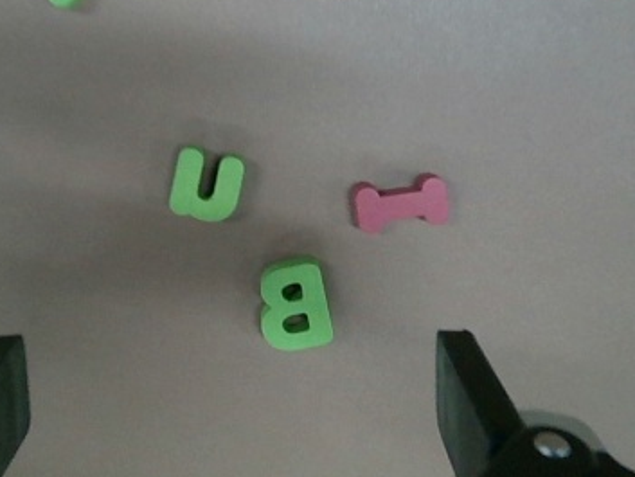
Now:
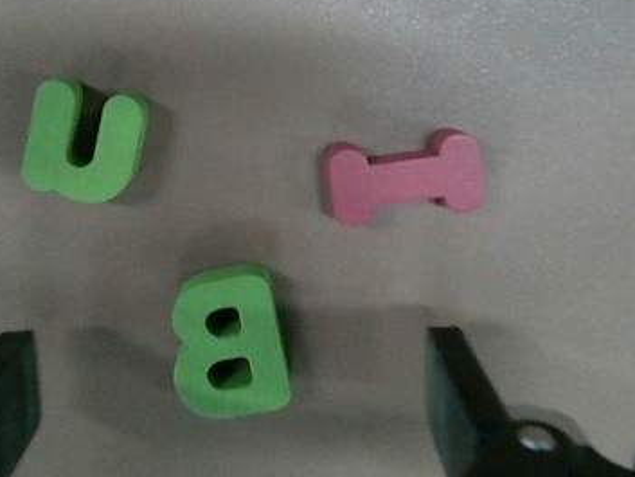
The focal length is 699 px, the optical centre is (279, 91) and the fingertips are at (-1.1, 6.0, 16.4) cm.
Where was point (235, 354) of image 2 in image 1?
[299, 311]
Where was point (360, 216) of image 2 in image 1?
[374, 227]
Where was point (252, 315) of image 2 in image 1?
[310, 288]
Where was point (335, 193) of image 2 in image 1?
[359, 213]
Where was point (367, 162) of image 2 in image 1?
[378, 195]
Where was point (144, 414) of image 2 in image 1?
[242, 347]
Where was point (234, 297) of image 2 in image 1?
[299, 277]
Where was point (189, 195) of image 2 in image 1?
[270, 213]
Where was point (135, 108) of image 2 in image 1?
[239, 165]
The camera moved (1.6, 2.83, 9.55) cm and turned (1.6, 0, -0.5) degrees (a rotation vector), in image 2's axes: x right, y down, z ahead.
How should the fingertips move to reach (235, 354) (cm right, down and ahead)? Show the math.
Match in image 1: (299, 311)
Lens distortion: small
Without the rotation = (299, 311) rotated by (-1.6, 0, 0.5) degrees = (297, 333)
Parallax in x = 297 - 235 = 62 px
Pixels from centre = 297 - 279 = 18 px
Depth = (focal length × move right - pixels from centre × move ahead) / parallax = (699 × 1.6 - 18 × 9.55) / 62 = (1118.4 - 171.9) / 62 = 946.5 / 62 = 15.3 cm
Right of the camera = (x - centre x) × depth / focal length = (235 - 279) × 15.3 / 699 = -1.0 cm
Down from the camera = (y - centre y) × depth / focal length = (354 - 91) × 15.3 / 699 = 5.8 cm
From the fingertips = (right, down, depth) - fingertips = (-1.0, 5.8, 15.3) - (-1.1, 6.0, 16.4) = (0.1, -0.2, -1.1) cm
Between the fingers? yes
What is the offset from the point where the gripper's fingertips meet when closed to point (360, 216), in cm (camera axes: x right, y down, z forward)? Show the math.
Match in image 1: (374, 227)
Lens distortion: small
Without the rotation = (374, 227) rotated by (-1.6, 0, 0.5) degrees = (373, 248)
Parallax in y = 248 - 216 = 32 px
Pixels from centre = 248 - 91 = 157 px
Depth = (focal length × move down - pixels from centre × move ahead) / parallax = (699 × 2.83 - 157 × 9.55) / 32 = (1978.17 - 1499.35) / 32 = 478.82 / 32 = 15.0 cm
Right of the camera = (x - centre x) × depth / focal length = (360 - 279) × 15.0 / 699 = 1.7 cm
Down from the camera = (y - centre y) × depth / focal length = (216 - 91) × 15.0 / 699 = 2.7 cm
From the fingertips = (right, down, depth) - fingertips = (1.7, 2.7, 15.0) - (-1.1, 6.0, 16.4) = (2.8, -3.3, -1.4) cm
Between the fingers? no
